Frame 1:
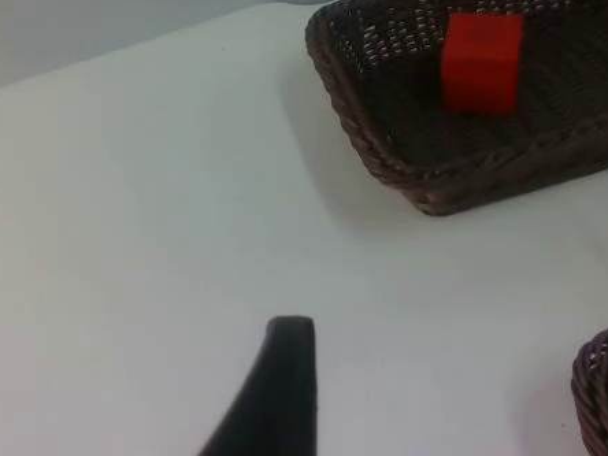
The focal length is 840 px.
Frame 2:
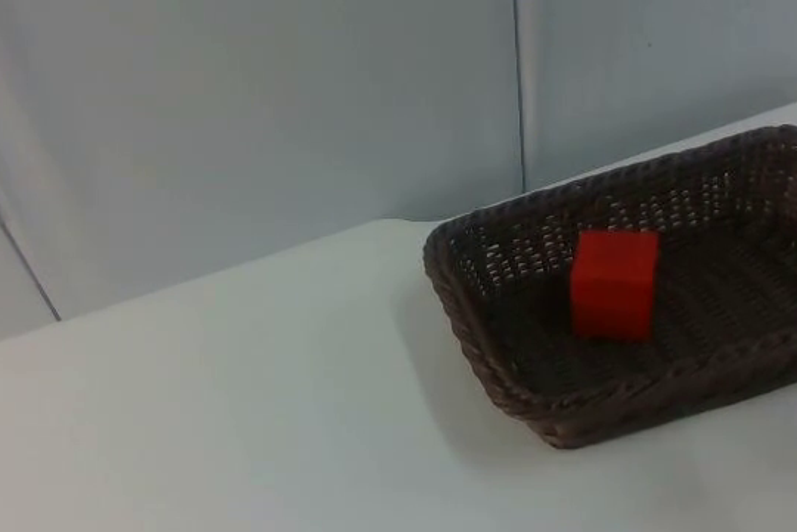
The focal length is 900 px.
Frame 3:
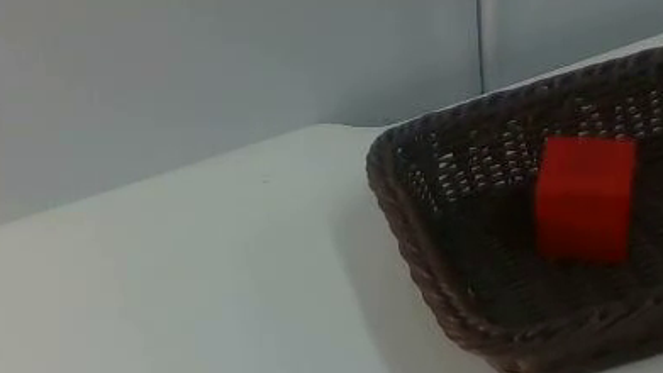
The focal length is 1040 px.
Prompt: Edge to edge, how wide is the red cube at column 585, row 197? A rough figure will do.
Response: 48 mm

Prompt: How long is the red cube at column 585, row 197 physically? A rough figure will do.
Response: 68 mm

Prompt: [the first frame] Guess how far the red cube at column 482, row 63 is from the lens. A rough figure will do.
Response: 555 mm

